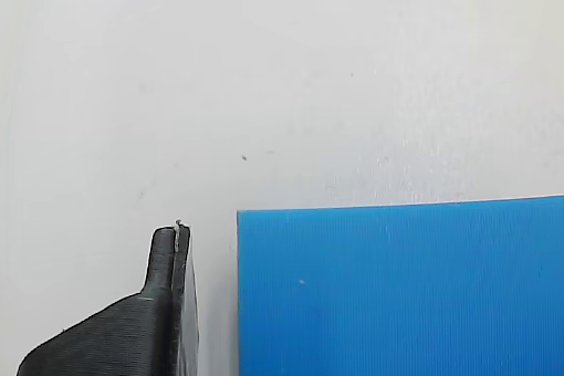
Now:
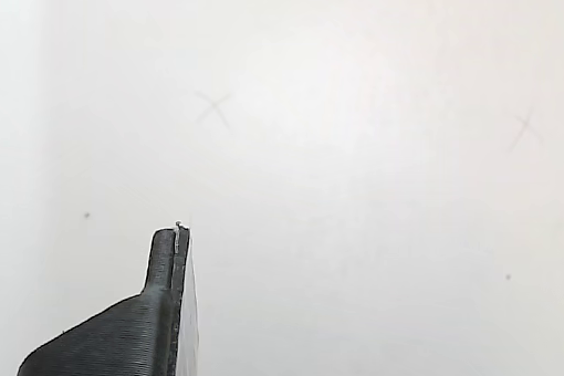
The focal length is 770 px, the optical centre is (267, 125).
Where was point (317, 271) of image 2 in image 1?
out of view
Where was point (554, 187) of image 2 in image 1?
out of view
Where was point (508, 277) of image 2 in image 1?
out of view
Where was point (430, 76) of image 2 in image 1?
out of view
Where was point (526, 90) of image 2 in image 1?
out of view
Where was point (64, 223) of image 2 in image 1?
out of view
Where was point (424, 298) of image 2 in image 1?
out of view
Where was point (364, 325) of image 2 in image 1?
out of view
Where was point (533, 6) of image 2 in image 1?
out of view
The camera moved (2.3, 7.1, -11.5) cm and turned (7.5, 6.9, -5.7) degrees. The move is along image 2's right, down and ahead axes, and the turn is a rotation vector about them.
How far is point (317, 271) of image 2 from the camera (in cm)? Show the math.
Same point in image 1: out of view, so can't triangulate
Depth ~ 22.7 cm
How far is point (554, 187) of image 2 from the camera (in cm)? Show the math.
Same point in image 1: out of view, so can't triangulate
Depth ~ 24.8 cm
